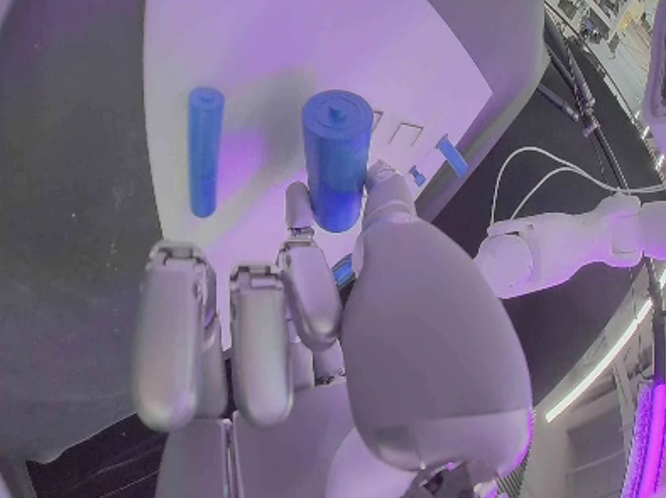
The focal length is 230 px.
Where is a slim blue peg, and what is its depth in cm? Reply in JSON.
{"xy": [203, 149], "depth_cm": 7.8}
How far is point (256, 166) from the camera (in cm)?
12.1
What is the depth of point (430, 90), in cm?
17.6
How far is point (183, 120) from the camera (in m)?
0.074
